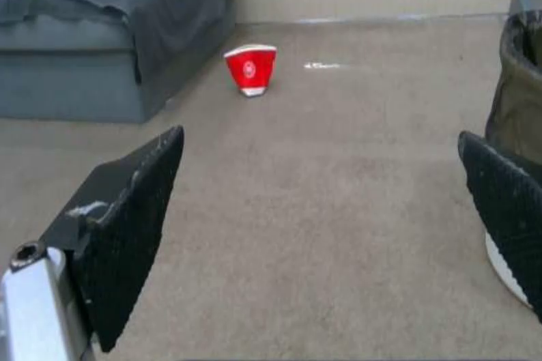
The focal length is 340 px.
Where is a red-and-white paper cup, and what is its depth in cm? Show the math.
Location: (250, 63)
Endpoints: (234, 77), (275, 60)
Apparent size = √((275 - 234)² + (77 - 60)²) = 44 px
Physical size ≈ 12.6 cm
Depth = focal length · physical size / apparent size = 340 · 12.6 / 44 = 97.4 cm
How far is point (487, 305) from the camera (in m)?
0.442
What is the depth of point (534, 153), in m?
0.398
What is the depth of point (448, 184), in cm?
66.0
